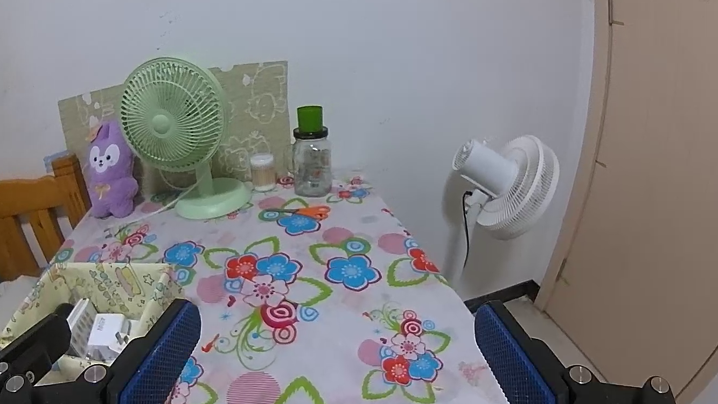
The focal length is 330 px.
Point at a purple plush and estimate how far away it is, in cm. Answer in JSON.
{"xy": [113, 187], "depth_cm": 61.2}
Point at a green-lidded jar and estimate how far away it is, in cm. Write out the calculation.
Position in the image: (311, 153)
Endpoints: (309, 105), (313, 196)
Apparent span = sqrt((313 - 309)**2 + (196 - 105)**2) = 91 px
Actual span ~ 19.0 cm
Distance from the camera = focal length * actual span / apparent span = 330 * 19.0 / 91 = 68.9 cm
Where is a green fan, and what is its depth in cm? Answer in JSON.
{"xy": [173, 115], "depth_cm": 49.0}
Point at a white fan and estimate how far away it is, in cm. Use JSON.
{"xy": [514, 180], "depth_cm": 73.7}
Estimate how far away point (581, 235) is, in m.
1.022
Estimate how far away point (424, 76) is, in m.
0.784
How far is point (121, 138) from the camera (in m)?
0.621
